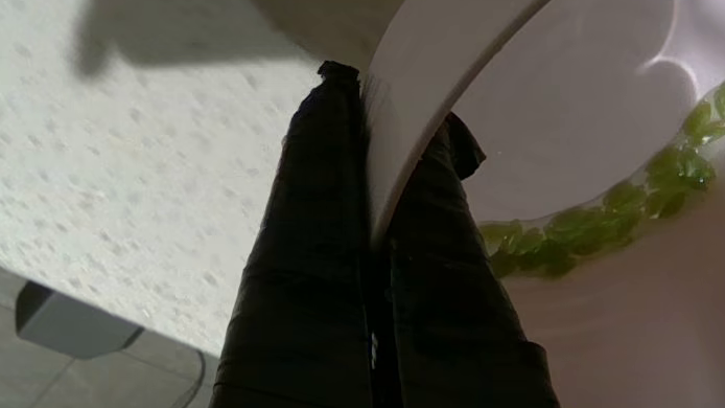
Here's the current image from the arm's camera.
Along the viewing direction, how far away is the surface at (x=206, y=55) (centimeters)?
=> Depth: 16.5 cm.
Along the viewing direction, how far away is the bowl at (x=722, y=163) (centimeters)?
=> Depth: 17.4 cm.
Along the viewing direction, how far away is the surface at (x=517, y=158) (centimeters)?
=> Depth: 17.1 cm.
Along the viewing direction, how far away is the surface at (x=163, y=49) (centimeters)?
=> Depth: 16.1 cm.
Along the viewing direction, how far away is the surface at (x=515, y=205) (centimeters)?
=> Depth: 18.1 cm.
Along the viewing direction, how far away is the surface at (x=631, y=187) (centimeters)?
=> Depth: 18.1 cm.
